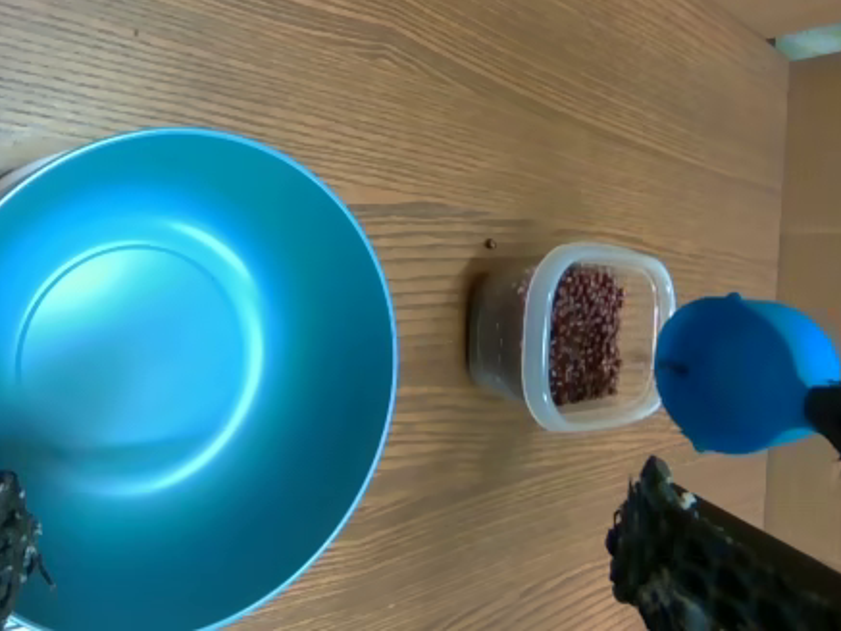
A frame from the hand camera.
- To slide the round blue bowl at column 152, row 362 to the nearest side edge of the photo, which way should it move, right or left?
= left
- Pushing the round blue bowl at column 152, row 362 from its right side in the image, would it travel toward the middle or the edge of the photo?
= the edge
